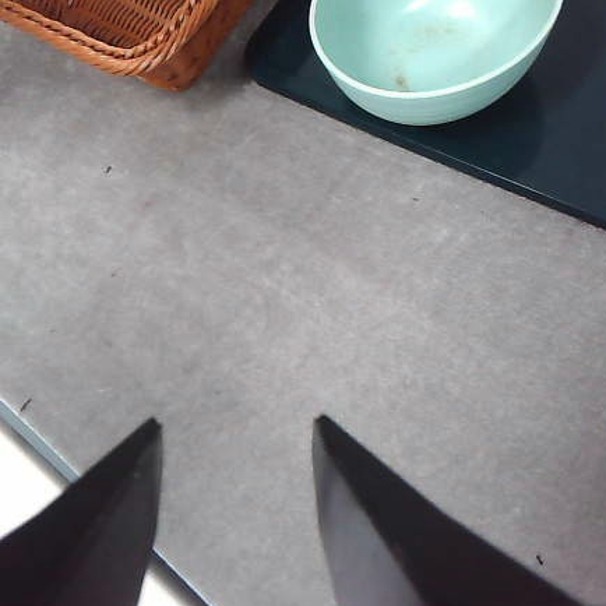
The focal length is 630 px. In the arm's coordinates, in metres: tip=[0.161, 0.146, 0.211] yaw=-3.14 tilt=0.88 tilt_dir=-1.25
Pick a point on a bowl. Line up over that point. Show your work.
Bowl: at (433, 31)
Going straight down, the gripper lands at: (383, 528)
Gap right in the picture ≈ 0.056 m
Gap up in the picture ≈ 0.269 m
Picture right, in the arm's axes = (cos(yaw), sin(yaw)) = (cos(-3.14), sin(-3.14)) = (-1.000, -0.002)
Picture up, in the arm's axes = (-sin(yaw), cos(yaw)) = (0.002, -1.000)
Move = gap right * picture right + gap up * picture up = 0.056 * (-1.000, -0.002) + 0.269 * (0.002, -1.000) = (-0.055, -0.269) m
New position = tip + move = (0.161, 0.146) + (-0.055, -0.269) = (0.106, -0.123) m
Distance to move = sqrt((-0.055)^2 + (-0.269)^2) = 0.275 m
Lined up to begin with (within 0.02 m)? 0.275 >= 0.02, so no
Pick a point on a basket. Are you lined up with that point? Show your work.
Basket: at (126, 3)
Going straight down, the gripper lands at: (383, 528)
Gap right in the picture ≈ -0.145 m
Gap up in the picture ≈ 0.355 m
Picture right, in the arm's axes = (cos(yaw), sin(yaw)) = (cos(-3.14), sin(-3.14)) = (-1.000, -0.002)
Picture up, in the arm's axes = (-sin(yaw), cos(yaw)) = (0.002, -1.000)
Move = gap right * picture right + gap up * picture up = -0.145 * (-1.000, -0.002) + 0.355 * (0.002, -1.000) = (0.146, -0.355) m
New position = tip + move = (0.161, 0.146) + (0.146, -0.355) = (0.307, -0.209) m
Distance to move = sqrt(0.146^2 + (-0.355)^2) = 0.384 m
Lined up (within 0.02 m)? 0.384 >= 0.02, so no
